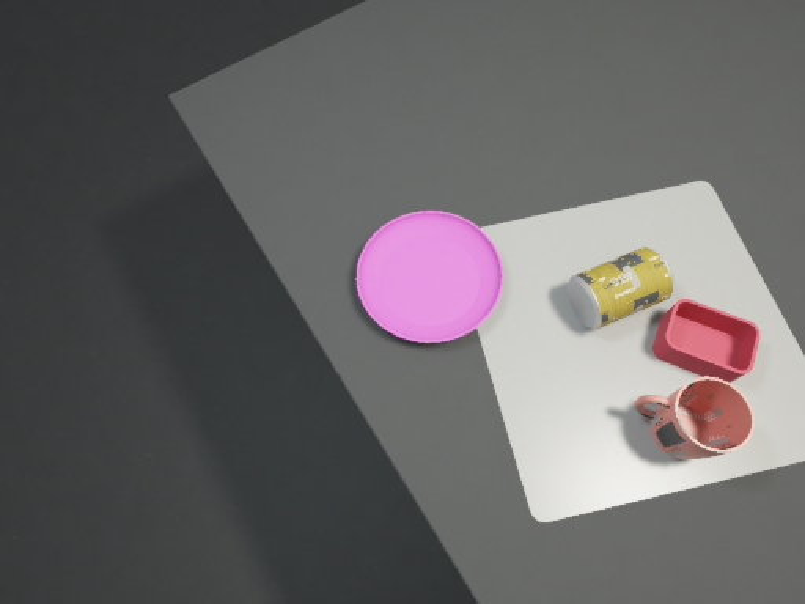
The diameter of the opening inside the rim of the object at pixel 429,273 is 0.192 metres.
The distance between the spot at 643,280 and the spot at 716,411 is 0.172 metres.
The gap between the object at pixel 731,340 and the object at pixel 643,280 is 0.010 metres.
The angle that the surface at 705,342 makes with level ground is 0°.
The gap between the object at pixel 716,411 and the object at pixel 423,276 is 0.200 metres.
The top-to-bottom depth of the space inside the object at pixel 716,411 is 0.087 metres.
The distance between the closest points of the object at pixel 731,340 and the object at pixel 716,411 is 0.039 metres.
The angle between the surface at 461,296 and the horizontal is 0°.
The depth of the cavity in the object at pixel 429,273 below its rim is 0.020 metres.
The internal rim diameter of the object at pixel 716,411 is 0.075 metres.
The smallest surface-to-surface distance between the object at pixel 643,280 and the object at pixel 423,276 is 0.082 metres.
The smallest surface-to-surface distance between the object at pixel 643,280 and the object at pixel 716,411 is 0.098 metres.
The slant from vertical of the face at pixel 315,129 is 90°.
